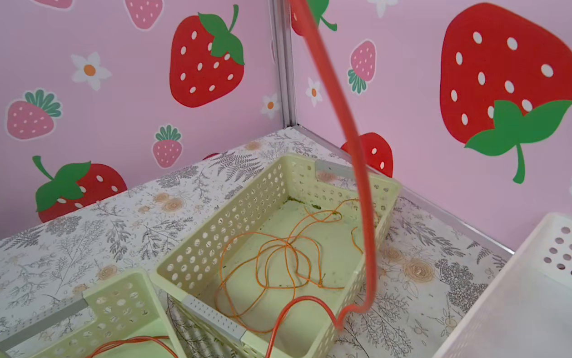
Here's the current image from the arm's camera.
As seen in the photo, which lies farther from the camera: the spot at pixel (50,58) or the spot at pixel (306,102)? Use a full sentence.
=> Of the spot at pixel (50,58) and the spot at pixel (306,102), the one farther from the camera is the spot at pixel (306,102).
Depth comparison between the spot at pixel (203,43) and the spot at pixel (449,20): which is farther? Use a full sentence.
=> Measured from the camera, the farther of the spot at pixel (203,43) and the spot at pixel (449,20) is the spot at pixel (203,43).
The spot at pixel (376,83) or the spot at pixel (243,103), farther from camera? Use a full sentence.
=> For the spot at pixel (376,83) versus the spot at pixel (243,103), the deeper object is the spot at pixel (243,103).
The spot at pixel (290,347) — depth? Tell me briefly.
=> The depth of the spot at pixel (290,347) is 33.8 cm.
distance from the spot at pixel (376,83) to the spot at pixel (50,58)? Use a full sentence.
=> The real-world distance between the spot at pixel (376,83) and the spot at pixel (50,58) is approximately 57.0 cm.
